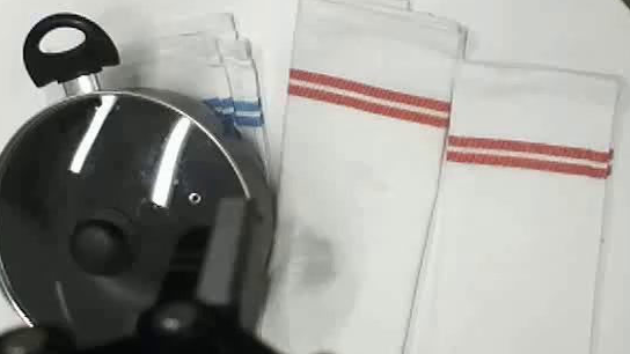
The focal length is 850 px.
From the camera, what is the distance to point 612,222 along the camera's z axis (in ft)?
2.497

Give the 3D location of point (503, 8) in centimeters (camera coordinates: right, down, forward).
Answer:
(16.6, -14.9, 74.2)

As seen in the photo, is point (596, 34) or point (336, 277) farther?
point (336, 277)

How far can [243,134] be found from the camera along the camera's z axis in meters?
0.790

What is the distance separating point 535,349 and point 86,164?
0.447 meters

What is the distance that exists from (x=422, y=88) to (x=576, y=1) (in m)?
0.153

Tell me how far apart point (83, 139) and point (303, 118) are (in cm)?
20.0

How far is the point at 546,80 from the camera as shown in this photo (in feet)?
2.446

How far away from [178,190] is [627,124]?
400mm

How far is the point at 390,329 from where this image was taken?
2.678 feet

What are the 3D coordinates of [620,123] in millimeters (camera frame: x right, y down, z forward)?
(269, -48, 743)

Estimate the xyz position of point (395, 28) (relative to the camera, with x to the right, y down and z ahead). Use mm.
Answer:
(73, -134, 759)

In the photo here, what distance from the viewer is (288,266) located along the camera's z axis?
2.702 feet

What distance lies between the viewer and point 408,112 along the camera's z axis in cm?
77.3

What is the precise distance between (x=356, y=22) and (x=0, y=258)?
0.383m

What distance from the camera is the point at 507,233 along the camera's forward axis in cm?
78.0

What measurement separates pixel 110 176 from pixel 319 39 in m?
0.226

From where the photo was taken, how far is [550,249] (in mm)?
775

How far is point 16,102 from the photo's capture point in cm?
86.4
